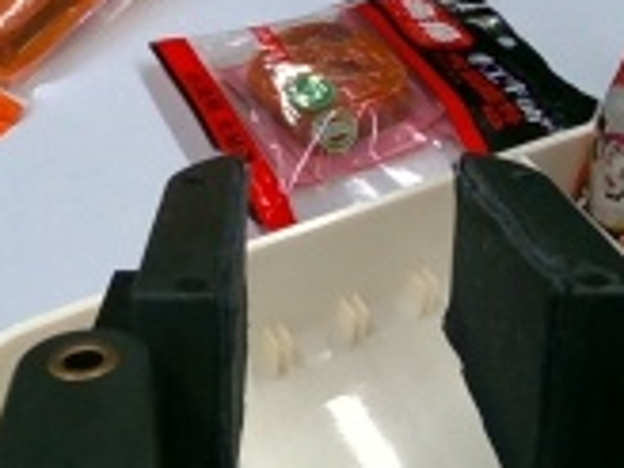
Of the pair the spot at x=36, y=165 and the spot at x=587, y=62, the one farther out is the spot at x=587, y=62.
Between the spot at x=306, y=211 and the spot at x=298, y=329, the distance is 5.8 centimetres.
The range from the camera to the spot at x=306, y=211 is 28.6 centimetres.
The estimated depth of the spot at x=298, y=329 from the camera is 24.0 centimetres.
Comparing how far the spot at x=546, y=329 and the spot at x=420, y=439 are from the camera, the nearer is the spot at x=546, y=329.
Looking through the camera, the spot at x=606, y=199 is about 23.9 centimetres away.
